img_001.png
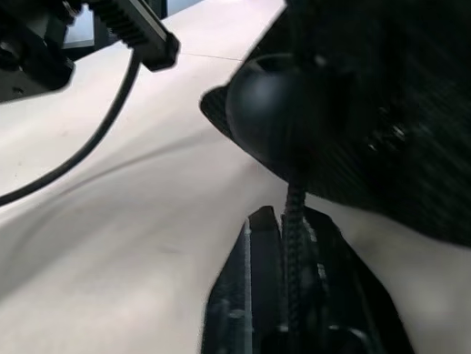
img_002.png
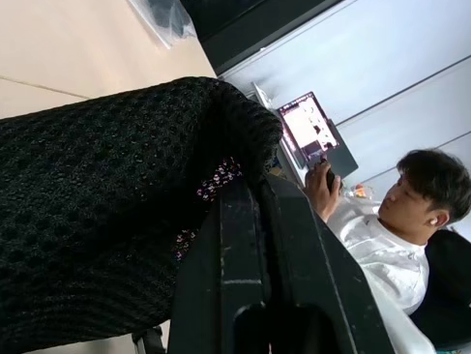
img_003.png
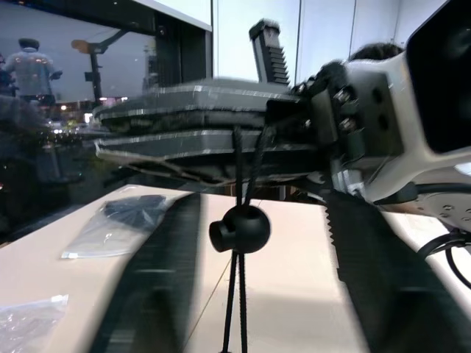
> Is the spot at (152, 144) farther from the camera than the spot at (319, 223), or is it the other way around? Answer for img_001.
The spot at (152, 144)
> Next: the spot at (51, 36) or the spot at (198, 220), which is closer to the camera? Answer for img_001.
The spot at (51, 36)
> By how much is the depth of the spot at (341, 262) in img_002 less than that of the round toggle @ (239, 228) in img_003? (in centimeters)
3.1 centimetres
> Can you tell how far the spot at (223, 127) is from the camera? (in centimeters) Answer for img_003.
Approximately 9.3 centimetres
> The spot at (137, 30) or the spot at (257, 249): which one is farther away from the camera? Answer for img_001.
The spot at (137, 30)
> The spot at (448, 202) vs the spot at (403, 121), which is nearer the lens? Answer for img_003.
The spot at (403, 121)
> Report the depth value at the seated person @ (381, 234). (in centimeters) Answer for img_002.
Approximately 106.2 centimetres
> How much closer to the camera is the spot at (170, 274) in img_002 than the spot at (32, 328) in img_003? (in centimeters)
22.9 centimetres
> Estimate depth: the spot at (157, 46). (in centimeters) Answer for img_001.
Approximately 12.2 centimetres
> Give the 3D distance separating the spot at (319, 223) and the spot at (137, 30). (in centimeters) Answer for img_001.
Approximately 8.5 centimetres
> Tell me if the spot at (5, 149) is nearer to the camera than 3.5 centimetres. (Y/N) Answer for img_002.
N
